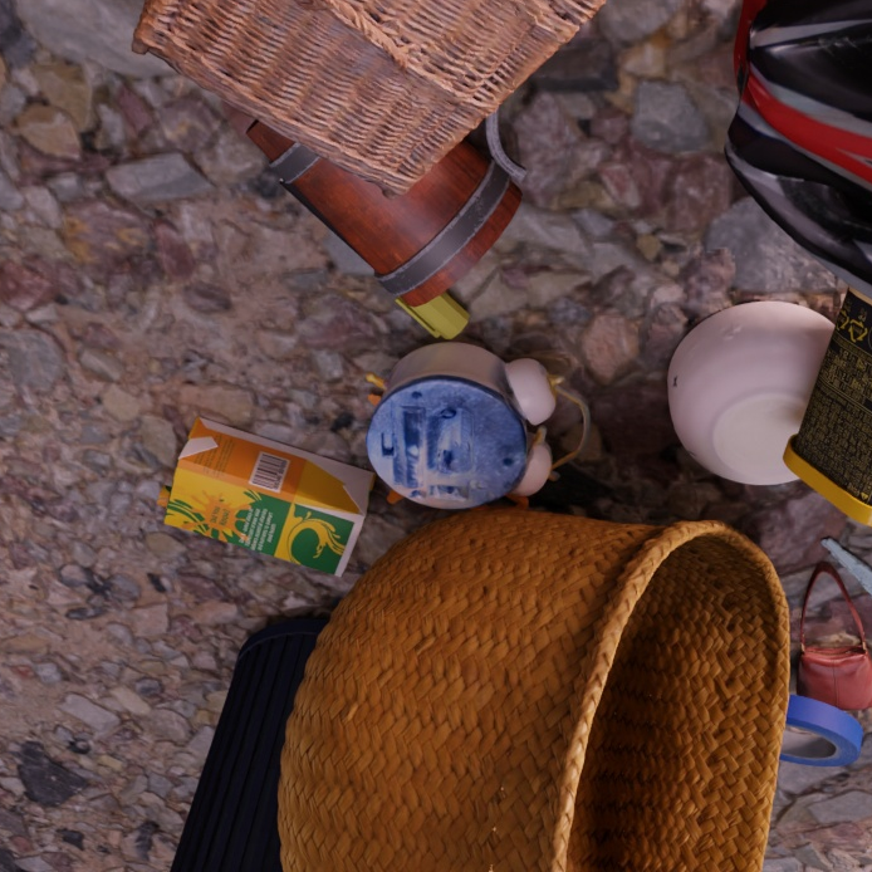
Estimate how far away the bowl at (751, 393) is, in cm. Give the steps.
Endpoints: (752, 302), (752, 485)
Real size ≈ 10.0 cm
Apparent size = 485 - 302 = 183 px
Focal length ≈ 1150 px
Depth = focal length × real size / apparent size = 1150 × 10.0 / 183 = 62.8 cm
